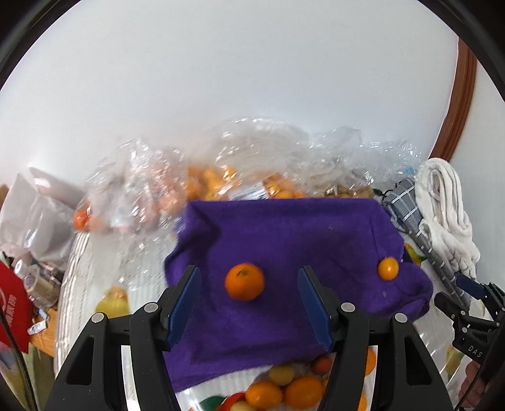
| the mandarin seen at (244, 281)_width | 4.3 cm |
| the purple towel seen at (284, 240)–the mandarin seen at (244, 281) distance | 10.2 cm |
